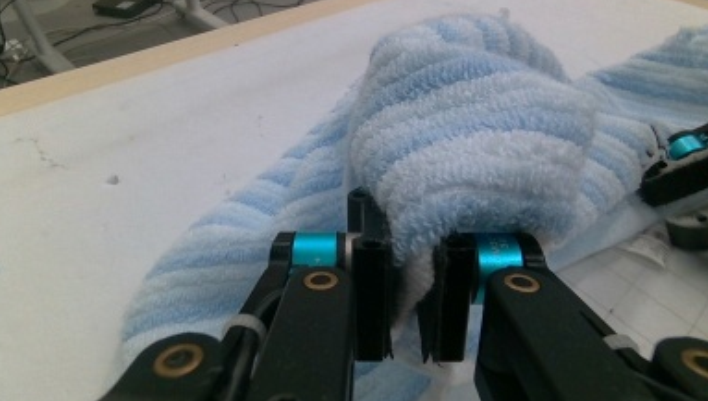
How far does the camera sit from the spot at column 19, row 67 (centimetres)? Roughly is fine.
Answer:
140
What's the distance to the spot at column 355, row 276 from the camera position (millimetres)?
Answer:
85
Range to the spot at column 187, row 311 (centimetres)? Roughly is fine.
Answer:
13
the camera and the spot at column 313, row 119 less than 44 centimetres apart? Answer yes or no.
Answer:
yes
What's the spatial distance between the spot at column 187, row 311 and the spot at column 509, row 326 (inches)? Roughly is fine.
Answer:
4
